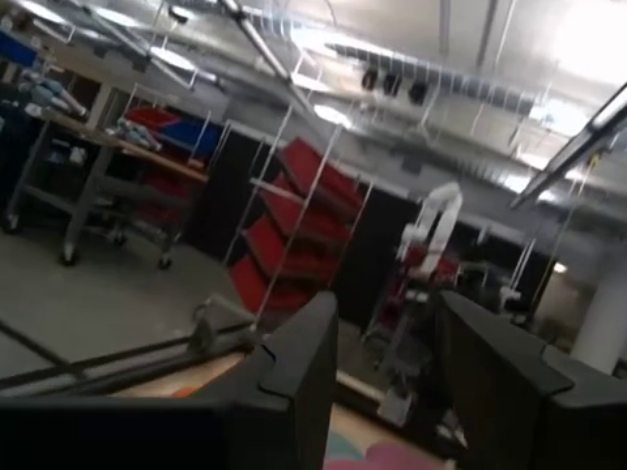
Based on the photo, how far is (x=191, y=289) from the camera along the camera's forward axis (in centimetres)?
393.3

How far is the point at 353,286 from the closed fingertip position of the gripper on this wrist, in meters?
4.530

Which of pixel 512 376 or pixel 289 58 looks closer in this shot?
pixel 512 376

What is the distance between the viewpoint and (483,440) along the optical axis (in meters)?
0.077

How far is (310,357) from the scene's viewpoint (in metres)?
0.072

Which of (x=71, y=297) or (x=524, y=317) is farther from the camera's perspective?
(x=71, y=297)

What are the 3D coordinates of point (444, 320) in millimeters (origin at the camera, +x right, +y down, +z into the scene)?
(30, 20, 95)

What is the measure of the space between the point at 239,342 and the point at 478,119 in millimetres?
4405

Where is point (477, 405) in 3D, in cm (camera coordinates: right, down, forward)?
(3.2, 3.3, 7.9)

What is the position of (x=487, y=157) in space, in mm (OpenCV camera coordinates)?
(2010, -896, 4710)

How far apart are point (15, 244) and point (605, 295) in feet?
18.274

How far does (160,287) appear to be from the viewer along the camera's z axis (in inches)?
143.09

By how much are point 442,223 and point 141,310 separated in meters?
2.103

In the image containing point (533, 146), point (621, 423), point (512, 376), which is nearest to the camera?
point (621, 423)

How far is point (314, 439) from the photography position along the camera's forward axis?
7.8 centimetres

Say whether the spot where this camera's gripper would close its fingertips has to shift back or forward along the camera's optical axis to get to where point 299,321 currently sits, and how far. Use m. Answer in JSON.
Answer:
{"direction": "back", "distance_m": 0.021}

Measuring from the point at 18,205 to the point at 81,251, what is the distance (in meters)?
0.556

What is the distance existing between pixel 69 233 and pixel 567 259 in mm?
4824

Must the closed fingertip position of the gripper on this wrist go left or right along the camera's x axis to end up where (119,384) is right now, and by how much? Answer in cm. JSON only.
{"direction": "left", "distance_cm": 25.8}

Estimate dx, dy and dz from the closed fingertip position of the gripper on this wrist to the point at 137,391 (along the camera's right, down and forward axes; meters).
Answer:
(-0.243, 0.179, 0.448)

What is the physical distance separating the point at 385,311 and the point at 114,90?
4.431m

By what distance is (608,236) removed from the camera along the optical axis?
4.462 meters

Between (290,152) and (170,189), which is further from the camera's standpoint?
(170,189)

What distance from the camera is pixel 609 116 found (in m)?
2.688

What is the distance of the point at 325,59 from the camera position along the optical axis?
16.103ft

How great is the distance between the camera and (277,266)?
3.097 meters

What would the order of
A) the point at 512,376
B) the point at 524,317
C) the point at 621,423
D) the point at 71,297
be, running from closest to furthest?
the point at 621,423 → the point at 512,376 → the point at 524,317 → the point at 71,297
